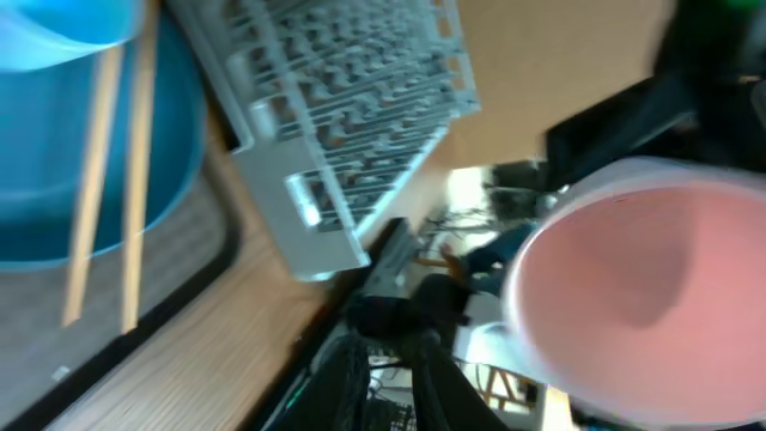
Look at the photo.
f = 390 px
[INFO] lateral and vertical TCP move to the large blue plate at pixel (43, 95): Left: 22.0 cm, then up: 3.3 cm
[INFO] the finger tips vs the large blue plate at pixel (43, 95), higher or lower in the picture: Lower
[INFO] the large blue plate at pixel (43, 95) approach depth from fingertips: 18.5 cm
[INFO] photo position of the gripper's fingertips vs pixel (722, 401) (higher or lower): Higher
